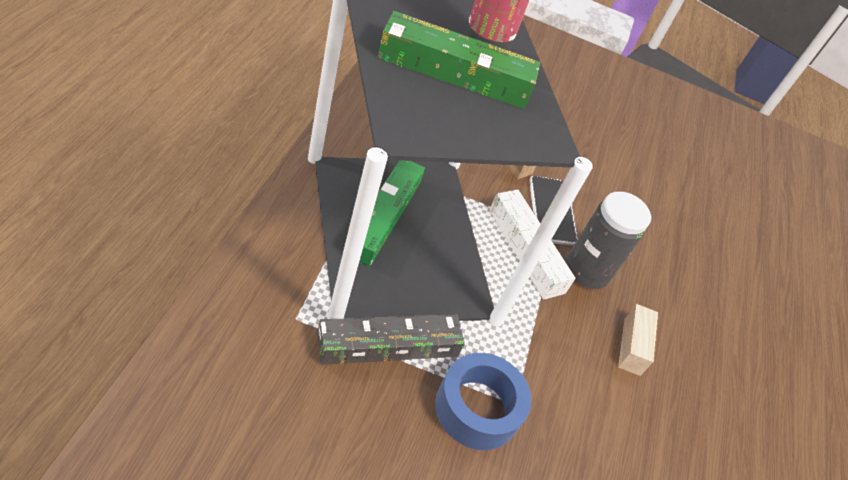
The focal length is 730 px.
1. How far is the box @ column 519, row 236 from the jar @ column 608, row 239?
14.3 centimetres
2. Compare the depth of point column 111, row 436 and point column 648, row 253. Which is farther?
Point column 648, row 253
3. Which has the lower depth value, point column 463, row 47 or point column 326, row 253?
Point column 463, row 47
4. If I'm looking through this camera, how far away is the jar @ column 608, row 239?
106.2 centimetres
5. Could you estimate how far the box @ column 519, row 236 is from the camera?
114.2 centimetres
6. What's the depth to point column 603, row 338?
109.5 centimetres
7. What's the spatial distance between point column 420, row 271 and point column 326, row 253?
14.0 centimetres
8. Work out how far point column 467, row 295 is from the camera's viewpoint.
107.8 centimetres
